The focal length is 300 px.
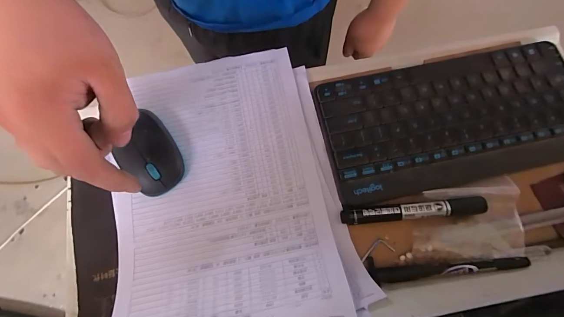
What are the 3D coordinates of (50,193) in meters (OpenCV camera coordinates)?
(-0.933, 0.143, 1.195)

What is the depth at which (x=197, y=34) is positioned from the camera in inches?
19.68

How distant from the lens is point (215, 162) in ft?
1.038

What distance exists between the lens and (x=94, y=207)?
308 mm

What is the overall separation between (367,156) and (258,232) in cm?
13.4

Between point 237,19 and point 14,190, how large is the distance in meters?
1.346

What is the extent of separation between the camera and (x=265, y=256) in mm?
286

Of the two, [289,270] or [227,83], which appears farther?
[227,83]

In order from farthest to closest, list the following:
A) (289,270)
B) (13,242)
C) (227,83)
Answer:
(13,242)
(227,83)
(289,270)

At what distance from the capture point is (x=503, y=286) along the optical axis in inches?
10.38

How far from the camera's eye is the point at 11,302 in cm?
111.4

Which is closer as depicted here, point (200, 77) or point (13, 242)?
point (200, 77)

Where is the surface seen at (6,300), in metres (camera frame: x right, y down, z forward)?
(-1.040, 0.537, 1.117)

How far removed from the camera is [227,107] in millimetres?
332

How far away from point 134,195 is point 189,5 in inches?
11.00

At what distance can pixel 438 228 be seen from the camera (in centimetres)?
29.5

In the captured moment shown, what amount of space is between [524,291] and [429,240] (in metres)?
0.084

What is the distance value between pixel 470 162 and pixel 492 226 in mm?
67

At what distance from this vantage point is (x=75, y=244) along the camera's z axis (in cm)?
29.9

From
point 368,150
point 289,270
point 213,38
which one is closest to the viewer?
point 289,270

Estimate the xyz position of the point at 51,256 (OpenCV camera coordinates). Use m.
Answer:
(-0.885, 0.379, 1.140)

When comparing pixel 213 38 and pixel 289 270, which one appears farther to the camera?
pixel 213 38

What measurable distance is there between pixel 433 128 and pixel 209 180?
0.795 ft
